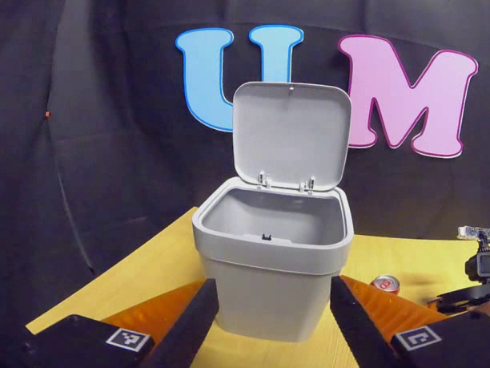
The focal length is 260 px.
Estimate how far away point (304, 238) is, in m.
0.525
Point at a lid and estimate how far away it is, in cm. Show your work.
Position in the image: (291, 116)
Endpoints: (233, 131), (347, 139)
Span in the image = √((347 - 233)² + (139 - 131)²) = 114 px
Real span ≈ 19.6 cm
Depth = focal length · real span / span in the image = 260 · 19.6 / 114 = 44.7 cm
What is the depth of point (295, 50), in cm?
54.4
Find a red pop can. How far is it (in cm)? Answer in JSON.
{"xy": [383, 279], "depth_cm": 42.8}
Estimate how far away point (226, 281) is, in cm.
32.2
